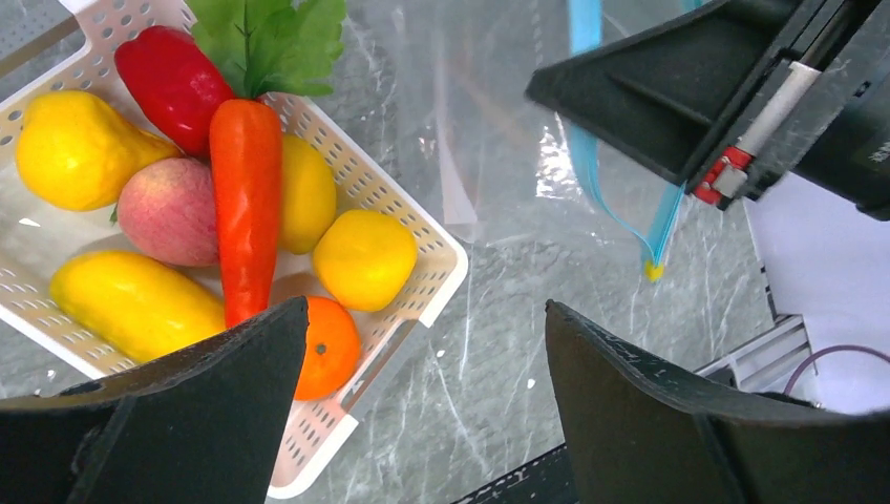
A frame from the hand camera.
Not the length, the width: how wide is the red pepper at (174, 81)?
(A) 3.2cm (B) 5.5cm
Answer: B
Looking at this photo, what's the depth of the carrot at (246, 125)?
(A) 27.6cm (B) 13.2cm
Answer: A
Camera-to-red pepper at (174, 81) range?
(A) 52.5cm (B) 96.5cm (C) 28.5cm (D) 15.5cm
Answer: C
